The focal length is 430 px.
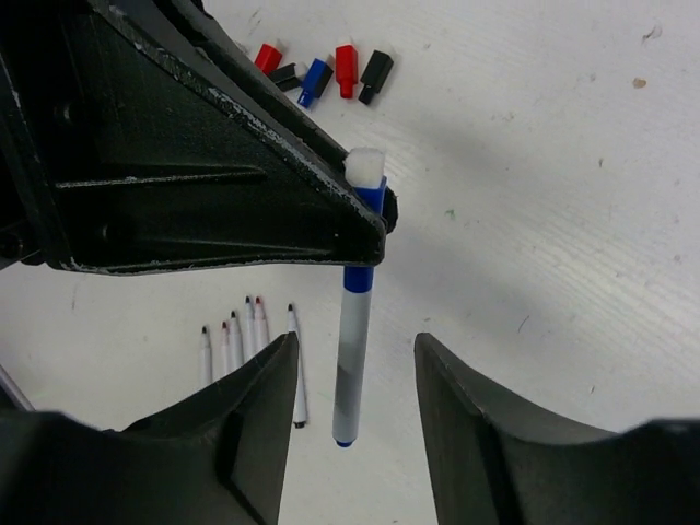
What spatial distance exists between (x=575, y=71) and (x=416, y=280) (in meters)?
0.156

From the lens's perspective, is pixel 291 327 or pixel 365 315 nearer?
pixel 365 315

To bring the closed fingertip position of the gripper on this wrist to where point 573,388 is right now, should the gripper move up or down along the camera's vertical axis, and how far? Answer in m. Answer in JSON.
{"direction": "down", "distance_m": 0.051}

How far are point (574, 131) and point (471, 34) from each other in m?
0.091

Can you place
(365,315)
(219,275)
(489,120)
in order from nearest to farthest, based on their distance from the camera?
(365,315) → (489,120) → (219,275)

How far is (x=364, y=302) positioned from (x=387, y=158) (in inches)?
7.30

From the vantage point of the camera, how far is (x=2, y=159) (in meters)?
0.097

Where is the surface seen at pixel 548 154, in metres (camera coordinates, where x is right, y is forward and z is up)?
(0.113, 0.254, 0.068)

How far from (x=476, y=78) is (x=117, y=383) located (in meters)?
0.381

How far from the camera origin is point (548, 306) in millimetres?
253

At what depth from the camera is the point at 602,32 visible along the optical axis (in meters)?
0.245

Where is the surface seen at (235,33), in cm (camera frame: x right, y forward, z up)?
(-9.8, 34.0, 18.8)

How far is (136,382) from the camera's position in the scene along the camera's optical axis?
37.2 cm

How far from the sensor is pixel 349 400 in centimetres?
14.3

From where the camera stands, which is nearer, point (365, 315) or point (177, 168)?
point (177, 168)

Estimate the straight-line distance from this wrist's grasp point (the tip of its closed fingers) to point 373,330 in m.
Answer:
0.145

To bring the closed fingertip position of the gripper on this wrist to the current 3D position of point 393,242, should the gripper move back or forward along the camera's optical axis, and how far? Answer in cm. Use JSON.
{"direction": "forward", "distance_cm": 13.9}

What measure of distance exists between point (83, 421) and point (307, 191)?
1.354 ft

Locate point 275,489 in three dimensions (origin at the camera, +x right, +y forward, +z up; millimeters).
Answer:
(-21, 109, -56)

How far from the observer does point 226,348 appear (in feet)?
1.093

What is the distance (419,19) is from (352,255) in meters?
0.243

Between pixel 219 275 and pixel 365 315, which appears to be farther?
pixel 219 275

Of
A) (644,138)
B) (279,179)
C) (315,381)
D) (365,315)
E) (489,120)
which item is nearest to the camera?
(279,179)

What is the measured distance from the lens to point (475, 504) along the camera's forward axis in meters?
0.073

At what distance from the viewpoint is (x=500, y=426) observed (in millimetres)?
70

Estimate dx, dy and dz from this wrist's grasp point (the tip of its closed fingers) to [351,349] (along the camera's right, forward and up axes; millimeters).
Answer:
(-1, -16, -7)

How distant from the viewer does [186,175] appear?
10.3 cm
